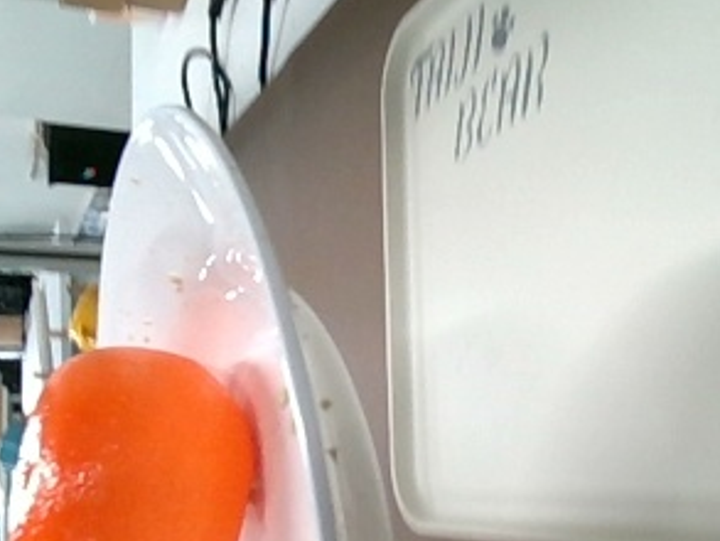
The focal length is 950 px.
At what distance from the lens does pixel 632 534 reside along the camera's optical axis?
0.320m

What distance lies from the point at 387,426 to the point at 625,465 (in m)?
0.215

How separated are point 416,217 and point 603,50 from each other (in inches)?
6.46

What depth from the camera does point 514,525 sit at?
393 millimetres

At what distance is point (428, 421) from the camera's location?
0.475 m

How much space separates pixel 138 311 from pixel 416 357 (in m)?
0.237

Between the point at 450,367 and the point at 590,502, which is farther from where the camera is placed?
the point at 450,367

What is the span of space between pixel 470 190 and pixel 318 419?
31.4 cm

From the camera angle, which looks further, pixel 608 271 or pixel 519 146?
pixel 519 146

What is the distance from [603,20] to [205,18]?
27.95 inches

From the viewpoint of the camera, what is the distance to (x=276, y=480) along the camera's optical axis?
8.46 inches

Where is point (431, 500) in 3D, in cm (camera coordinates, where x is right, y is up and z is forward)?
(3.6, -11.5, 46.4)

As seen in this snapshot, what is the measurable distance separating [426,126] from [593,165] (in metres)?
0.154

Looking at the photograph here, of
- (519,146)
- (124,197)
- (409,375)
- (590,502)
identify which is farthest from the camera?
(409,375)

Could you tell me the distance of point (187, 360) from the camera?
0.236 m

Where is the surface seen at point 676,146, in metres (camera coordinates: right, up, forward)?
(0.105, 0.041, 0.316)

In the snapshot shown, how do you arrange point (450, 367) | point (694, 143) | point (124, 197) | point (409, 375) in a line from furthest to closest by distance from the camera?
1. point (409, 375)
2. point (450, 367)
3. point (694, 143)
4. point (124, 197)

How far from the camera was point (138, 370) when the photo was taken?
0.228m

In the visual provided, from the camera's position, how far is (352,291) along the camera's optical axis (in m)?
0.587

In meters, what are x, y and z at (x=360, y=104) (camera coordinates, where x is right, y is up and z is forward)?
(0.001, 0.098, 0.591)

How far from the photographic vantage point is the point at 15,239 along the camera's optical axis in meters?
1.346

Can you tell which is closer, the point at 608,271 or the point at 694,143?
the point at 694,143

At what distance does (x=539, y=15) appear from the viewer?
40.2 centimetres
